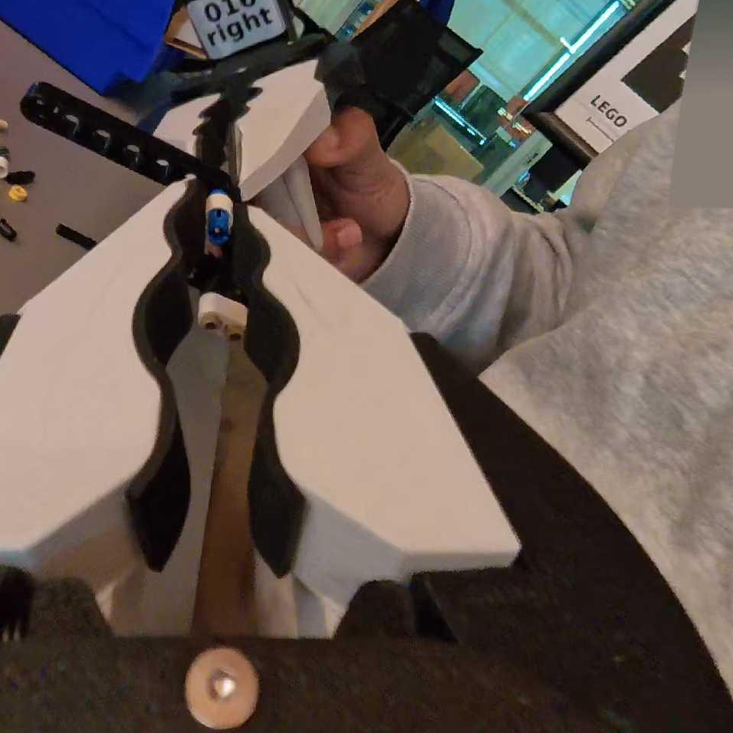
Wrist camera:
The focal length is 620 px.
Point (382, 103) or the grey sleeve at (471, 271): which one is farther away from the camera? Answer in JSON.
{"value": "point (382, 103)"}
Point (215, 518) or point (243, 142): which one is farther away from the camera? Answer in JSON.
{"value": "point (215, 518)"}
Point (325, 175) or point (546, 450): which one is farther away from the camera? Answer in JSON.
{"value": "point (325, 175)"}
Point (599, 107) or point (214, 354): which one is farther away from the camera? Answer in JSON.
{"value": "point (599, 107)"}
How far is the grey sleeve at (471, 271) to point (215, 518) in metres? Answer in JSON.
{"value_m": 0.201}
